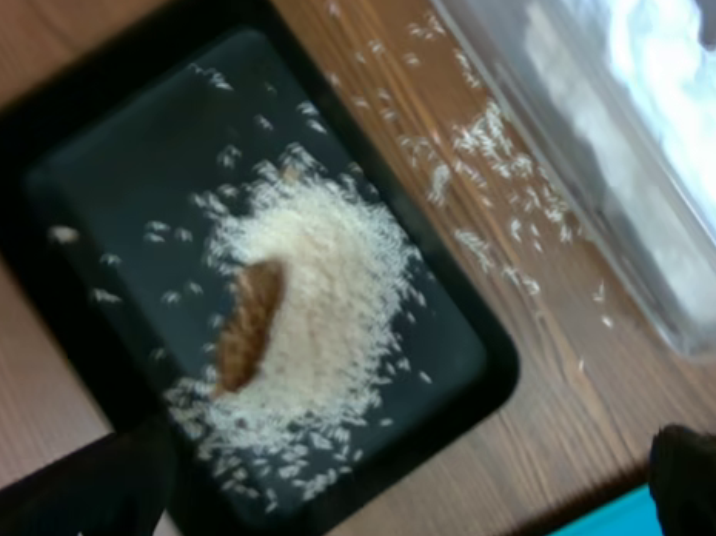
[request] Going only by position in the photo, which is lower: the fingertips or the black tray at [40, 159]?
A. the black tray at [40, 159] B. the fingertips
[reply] B.
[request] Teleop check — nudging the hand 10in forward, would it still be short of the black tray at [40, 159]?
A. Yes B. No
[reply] B.
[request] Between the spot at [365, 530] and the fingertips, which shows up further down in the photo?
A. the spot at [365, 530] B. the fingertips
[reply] A.
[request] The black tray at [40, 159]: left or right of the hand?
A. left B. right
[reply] A.
